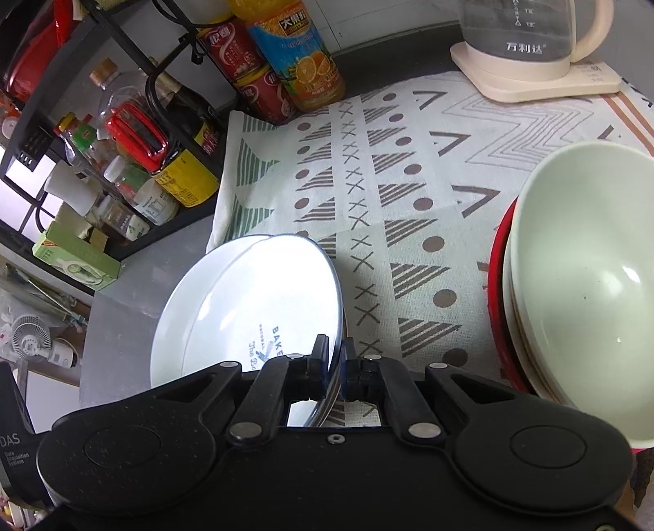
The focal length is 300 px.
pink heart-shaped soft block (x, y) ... Not visible
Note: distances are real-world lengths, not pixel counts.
point-to-point distance point (201, 302)–point (475, 37) ... 15 inches
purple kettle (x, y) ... No purple kettle in this image
